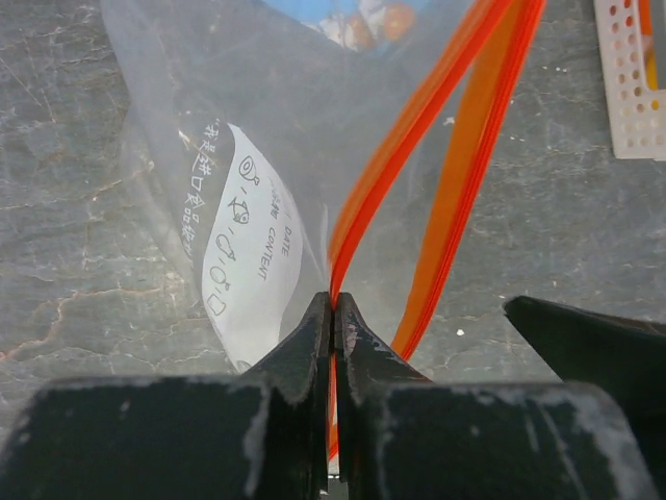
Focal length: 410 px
how far away is the point at (x=97, y=360) from the camera in this shot
(Unit: inches) Just the number.
=> 13.6
distance from camera to the point at (x=312, y=219)? (Unit: inches) Just the number.
=> 14.2
Could you estimate how far the point at (x=555, y=358) is from the camera? (Unit: inches) Just the number.
=> 7.6
What is the Euclidean distance between the point at (x=312, y=219) and the point at (x=372, y=257)? (Unit: inches) Just the number.
=> 2.6
In this picture, how far from the camera is the point at (x=435, y=55)? (Unit: inches) Just the number.
=> 14.1
Which one is more in the foreground, the point at (x=632, y=315) or the point at (x=270, y=89)?
=> point at (x=270, y=89)
Camera-to-point at (x=372, y=257) range? (Unit: inches) Just the number.
=> 14.7
The point at (x=555, y=358) is how far from the point at (x=435, y=55)? (Unit: inches) Just the number.
=> 11.0
